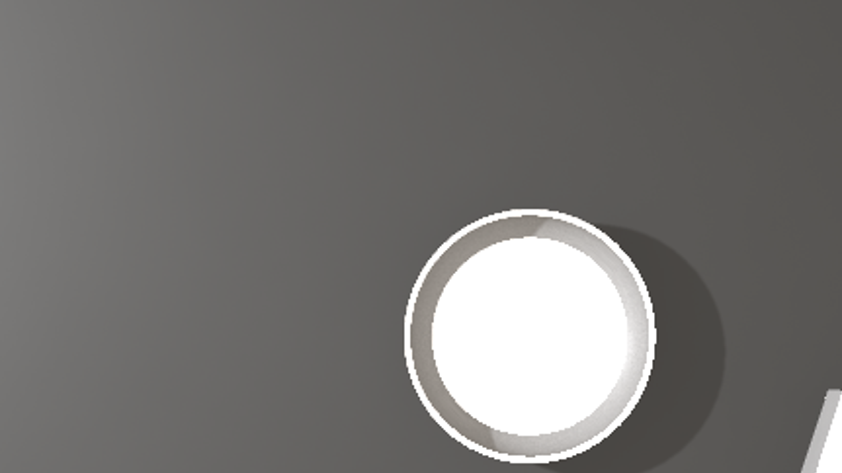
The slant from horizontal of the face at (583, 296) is 0 degrees.
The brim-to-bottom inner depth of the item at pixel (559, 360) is 1.0 cm.
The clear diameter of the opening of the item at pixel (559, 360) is 5.8 cm.
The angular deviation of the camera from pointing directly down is 6 degrees.
